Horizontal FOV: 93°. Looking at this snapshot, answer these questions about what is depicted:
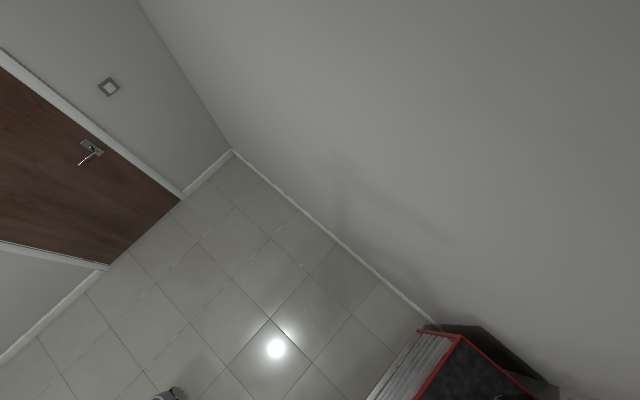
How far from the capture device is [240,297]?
242.8 cm

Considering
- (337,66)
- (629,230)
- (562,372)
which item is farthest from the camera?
(562,372)

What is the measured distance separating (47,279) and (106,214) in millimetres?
613

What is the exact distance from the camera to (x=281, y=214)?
2.66m

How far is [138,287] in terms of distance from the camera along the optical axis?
2509 mm

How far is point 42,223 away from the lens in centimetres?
188.4

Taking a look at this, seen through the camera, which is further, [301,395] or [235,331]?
[235,331]

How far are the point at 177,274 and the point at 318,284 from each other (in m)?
1.18

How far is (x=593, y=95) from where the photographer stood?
41.0 cm

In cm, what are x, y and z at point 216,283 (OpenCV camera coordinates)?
(-84.8, 68.4, 248.0)

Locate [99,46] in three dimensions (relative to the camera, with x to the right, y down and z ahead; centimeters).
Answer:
(-110.9, -77.2, 152.2)

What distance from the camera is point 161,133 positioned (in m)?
2.14

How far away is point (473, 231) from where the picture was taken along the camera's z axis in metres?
0.89

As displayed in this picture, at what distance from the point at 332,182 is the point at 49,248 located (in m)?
2.00

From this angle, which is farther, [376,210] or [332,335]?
[332,335]

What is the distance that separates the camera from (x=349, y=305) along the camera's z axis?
7.723ft

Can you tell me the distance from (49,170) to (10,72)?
22.80 inches

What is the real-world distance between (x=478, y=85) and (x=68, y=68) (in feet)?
6.03

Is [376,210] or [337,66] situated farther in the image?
[376,210]

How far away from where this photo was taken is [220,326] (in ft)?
7.74

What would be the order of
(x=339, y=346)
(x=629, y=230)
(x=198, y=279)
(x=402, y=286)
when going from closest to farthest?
1. (x=629, y=230)
2. (x=402, y=286)
3. (x=339, y=346)
4. (x=198, y=279)

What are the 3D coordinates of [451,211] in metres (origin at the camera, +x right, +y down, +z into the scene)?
(0.389, 0.034, 0.896)

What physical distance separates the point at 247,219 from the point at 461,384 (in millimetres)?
1948
